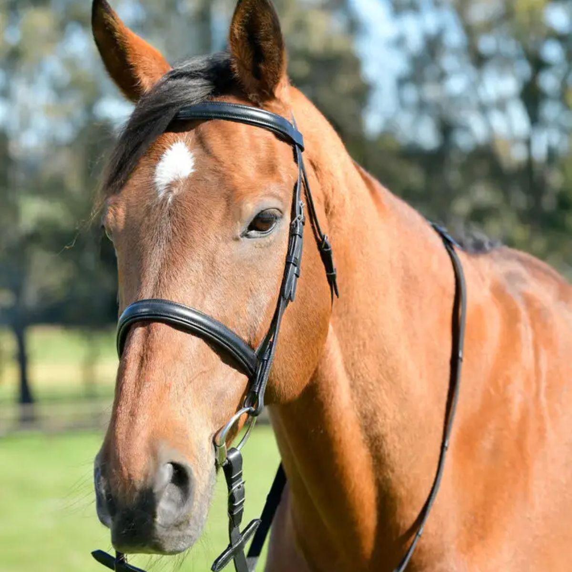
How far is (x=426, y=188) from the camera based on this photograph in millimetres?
26562

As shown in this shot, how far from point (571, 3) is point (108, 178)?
2572 centimetres

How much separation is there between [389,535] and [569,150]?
2451 centimetres

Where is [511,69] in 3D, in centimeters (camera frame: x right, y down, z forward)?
(779, -748, 2598)

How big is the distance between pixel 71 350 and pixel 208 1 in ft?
101

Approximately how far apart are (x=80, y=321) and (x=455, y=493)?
81.2 feet

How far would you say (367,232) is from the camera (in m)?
2.72

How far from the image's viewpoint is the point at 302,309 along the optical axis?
7.85 feet

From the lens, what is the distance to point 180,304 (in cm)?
207

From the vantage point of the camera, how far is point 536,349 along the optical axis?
303 centimetres

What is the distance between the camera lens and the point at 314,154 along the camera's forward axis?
257 cm

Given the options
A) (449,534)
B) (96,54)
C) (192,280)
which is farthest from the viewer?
(96,54)

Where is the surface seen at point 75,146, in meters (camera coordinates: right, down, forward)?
(-7.28, -4.84, 25.97)

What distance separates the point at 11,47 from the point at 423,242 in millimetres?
26176

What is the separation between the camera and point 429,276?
2.93 m

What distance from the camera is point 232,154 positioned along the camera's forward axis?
228 centimetres

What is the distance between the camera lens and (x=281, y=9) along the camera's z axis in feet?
83.9

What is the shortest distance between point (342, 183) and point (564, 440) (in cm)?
129

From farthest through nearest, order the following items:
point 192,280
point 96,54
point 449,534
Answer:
point 96,54 > point 449,534 > point 192,280

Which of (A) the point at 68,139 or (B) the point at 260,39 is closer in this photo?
(B) the point at 260,39

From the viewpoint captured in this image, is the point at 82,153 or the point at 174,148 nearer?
the point at 174,148

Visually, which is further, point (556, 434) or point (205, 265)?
point (556, 434)

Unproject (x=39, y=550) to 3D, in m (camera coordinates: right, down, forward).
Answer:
(-2.82, 3.03, 8.61)
